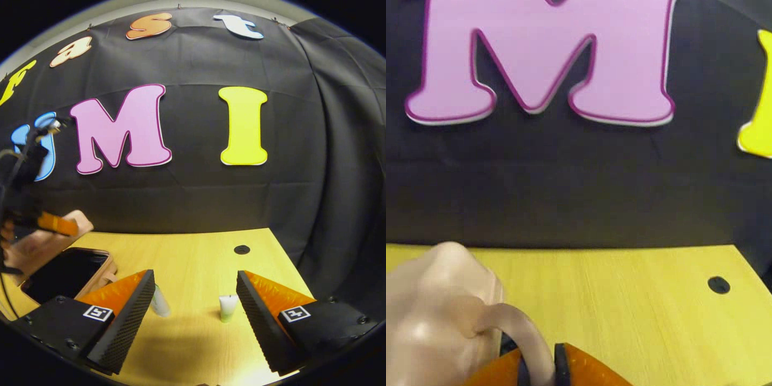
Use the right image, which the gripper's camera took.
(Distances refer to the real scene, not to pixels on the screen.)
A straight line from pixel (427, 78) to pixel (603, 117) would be two hundred forty-three millimetres long.
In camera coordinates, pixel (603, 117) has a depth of three hundred fifty-two millimetres.
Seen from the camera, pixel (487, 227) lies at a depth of four hundred forty-nine millimetres.
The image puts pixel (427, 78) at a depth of two hundred seventy-five millimetres.
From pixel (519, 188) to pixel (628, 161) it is one hundred seventy-four millimetres.
